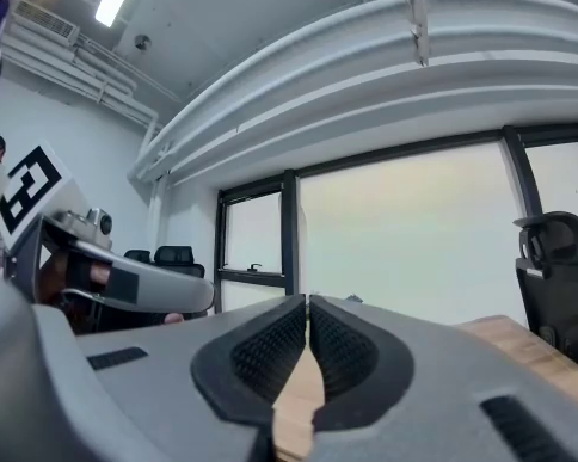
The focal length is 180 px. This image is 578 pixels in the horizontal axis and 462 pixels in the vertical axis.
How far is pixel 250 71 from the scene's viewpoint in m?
0.682

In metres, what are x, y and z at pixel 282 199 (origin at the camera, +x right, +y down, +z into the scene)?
(-0.055, -0.250, 1.436)

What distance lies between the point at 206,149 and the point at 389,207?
1.619m

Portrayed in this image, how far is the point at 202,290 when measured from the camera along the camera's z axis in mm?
109

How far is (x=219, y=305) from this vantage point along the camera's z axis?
5.938 feet

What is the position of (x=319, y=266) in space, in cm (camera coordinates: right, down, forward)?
(22.2, 26.8, 131.6)

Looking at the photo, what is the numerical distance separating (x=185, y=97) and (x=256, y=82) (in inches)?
82.56

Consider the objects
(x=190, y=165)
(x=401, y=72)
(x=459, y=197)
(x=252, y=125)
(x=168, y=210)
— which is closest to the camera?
(x=401, y=72)

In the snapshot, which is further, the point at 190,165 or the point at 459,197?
the point at 190,165

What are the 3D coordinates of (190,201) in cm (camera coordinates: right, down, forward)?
(-108.0, -30.3, 183.5)

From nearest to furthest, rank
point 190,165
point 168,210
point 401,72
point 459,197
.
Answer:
point 401,72
point 459,197
point 190,165
point 168,210

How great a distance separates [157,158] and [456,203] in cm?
268.2

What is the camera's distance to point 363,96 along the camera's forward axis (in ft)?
2.746

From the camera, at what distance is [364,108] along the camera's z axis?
0.857m

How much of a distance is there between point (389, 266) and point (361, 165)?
73.6cm

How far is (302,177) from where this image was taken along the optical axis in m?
1.440

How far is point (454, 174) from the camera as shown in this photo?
0.825 metres

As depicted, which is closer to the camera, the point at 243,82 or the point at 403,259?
the point at 243,82

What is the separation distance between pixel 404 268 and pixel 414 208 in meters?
0.385

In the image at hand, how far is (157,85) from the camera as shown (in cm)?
170.6

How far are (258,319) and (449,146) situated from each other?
1.395 meters

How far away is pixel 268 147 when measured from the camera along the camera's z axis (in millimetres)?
1251

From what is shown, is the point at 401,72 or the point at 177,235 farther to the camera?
the point at 177,235
